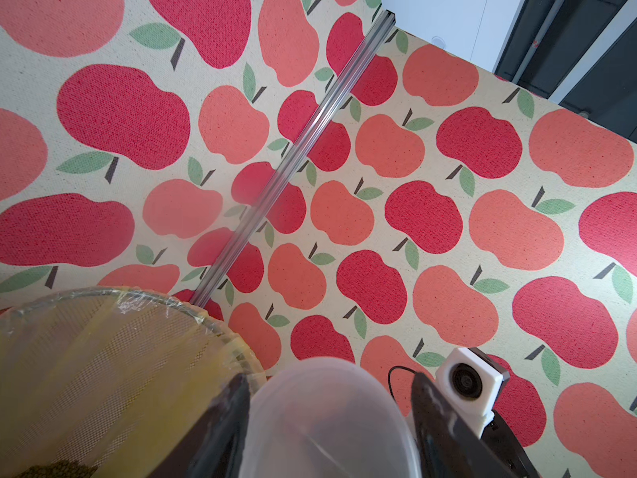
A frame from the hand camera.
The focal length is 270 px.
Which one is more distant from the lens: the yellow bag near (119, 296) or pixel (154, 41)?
The more distant is pixel (154, 41).

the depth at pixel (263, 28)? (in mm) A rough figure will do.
Around 505 mm.

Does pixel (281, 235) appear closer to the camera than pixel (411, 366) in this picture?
no

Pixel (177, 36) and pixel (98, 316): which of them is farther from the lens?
The farther one is pixel (177, 36).

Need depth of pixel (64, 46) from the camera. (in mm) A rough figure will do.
330 mm from the camera.

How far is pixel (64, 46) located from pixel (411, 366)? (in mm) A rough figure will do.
That's roughly 769 mm.

